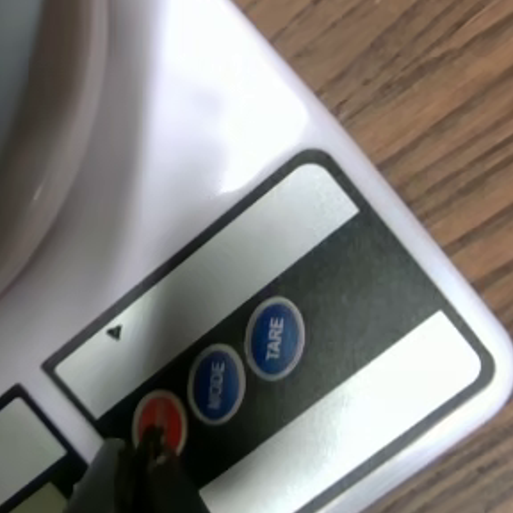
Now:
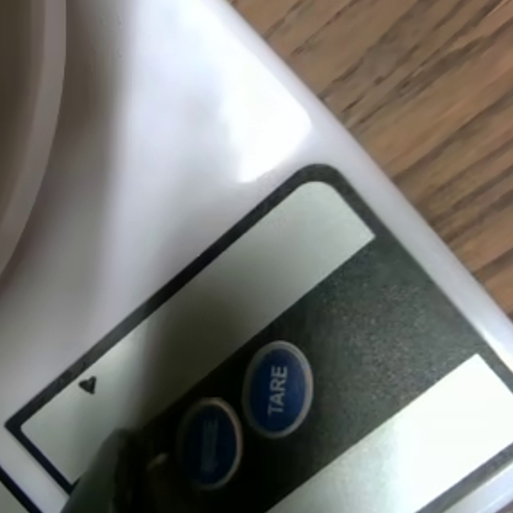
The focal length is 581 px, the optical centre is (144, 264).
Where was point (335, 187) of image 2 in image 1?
[327, 169]
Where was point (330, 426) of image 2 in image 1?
[315, 371]
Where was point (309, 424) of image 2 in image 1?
[300, 368]
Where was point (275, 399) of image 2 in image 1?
[272, 347]
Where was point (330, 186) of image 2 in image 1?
[323, 167]
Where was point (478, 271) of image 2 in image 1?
[445, 247]
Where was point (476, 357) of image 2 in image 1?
[439, 313]
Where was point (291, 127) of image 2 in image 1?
[291, 119]
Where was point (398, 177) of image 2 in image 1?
[380, 165]
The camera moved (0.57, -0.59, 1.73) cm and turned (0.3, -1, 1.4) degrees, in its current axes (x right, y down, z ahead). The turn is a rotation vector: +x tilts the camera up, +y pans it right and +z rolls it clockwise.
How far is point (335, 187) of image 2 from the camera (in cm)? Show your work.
Same point in image 1: (327, 169)
Lens distortion: small
With the camera's turn undone = (327, 169) rotated by (-0.3, 1, -1.4) degrees = (336, 167)
Shift in y = 167 − 187 = -20 px
Pixels from centre = 167 − 264 = -97 px
Depth = (focal length × move down − pixels from centre × move ahead) / shift = (581 × (-0.59) − (-97) × 1.73) / (-20) = (-342.79 − (-167.81)) / (-20) = -174.98 / (-20) = 8.7 cm
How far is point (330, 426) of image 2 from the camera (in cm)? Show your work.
Same point in image 1: (315, 371)
Lens distortion: small
With the camera's turn undone = (315, 371) rotated by (-0.3, 1, -1.4) degrees = (329, 370)
Shift in y = 370 − 426 = -56 px
Pixels from centre = 370 − 264 = 106 px
Depth = (focal length × move down − pixels from centre × move ahead) / shift = (581 × (-0.59) − 106 × 1.73) / (-56) = (-342.79 − 183.38) / (-56) = -526.17 / (-56) = 9.4 cm
